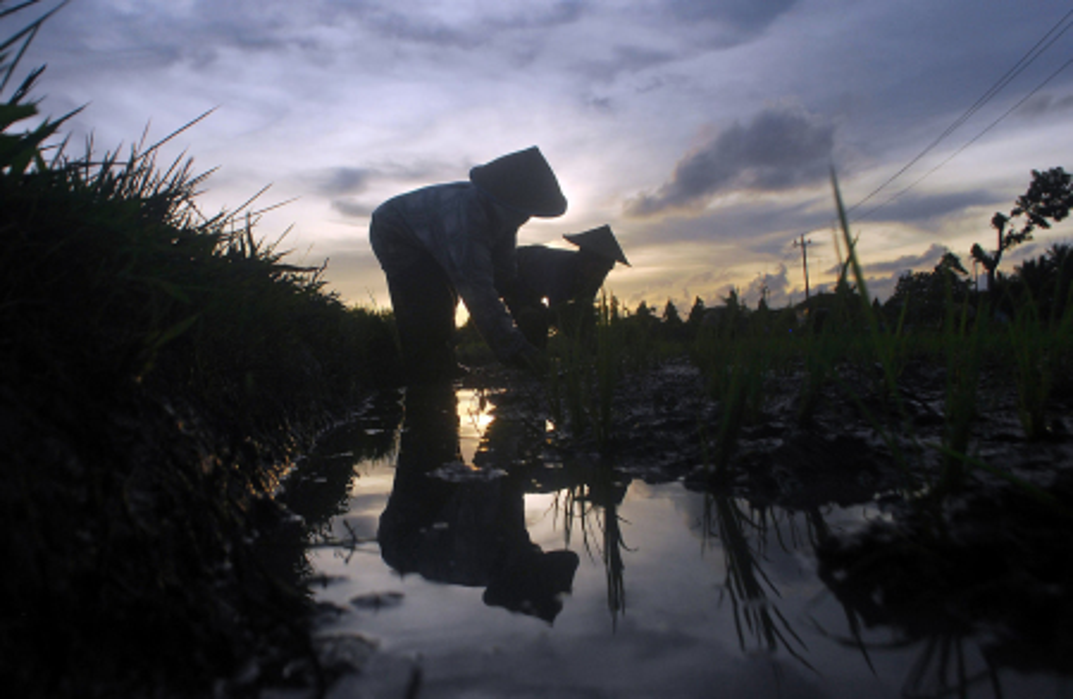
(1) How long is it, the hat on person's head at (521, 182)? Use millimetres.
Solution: 387
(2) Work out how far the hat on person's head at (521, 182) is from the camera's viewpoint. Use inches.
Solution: 120.8
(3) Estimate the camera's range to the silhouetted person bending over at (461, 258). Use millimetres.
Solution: 2938
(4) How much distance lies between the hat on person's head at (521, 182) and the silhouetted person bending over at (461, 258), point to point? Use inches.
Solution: 16.8
